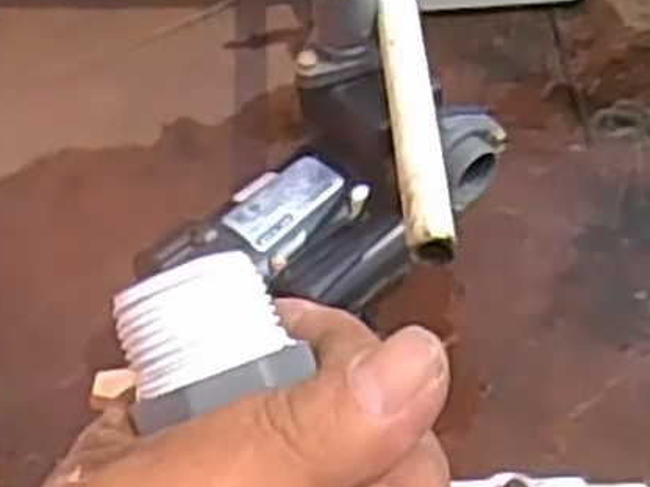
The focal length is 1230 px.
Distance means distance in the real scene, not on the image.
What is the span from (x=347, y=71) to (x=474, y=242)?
0.210m

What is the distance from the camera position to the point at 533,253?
0.937 metres

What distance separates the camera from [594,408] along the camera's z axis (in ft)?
2.801

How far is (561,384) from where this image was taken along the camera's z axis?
868 mm

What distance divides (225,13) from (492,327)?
1.335 feet

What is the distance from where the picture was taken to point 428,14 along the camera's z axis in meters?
1.098

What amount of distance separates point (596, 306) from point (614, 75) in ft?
0.803

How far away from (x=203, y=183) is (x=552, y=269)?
29.5 cm

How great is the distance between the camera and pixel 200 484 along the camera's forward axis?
217 millimetres

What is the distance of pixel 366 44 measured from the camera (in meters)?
0.793

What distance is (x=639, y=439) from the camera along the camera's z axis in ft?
2.746

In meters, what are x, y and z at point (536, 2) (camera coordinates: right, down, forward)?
(0.188, -0.213, 1.098)

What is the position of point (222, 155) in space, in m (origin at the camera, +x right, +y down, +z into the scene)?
(-0.086, -0.074, 1.036)

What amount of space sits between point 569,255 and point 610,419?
14.9 centimetres

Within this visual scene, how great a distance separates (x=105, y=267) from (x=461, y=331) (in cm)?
29.0

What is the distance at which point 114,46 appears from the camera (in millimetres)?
1108

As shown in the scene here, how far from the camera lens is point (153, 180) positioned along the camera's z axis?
1.026 metres

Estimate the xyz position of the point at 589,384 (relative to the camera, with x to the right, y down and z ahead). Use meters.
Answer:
(0.189, 0.101, 0.868)
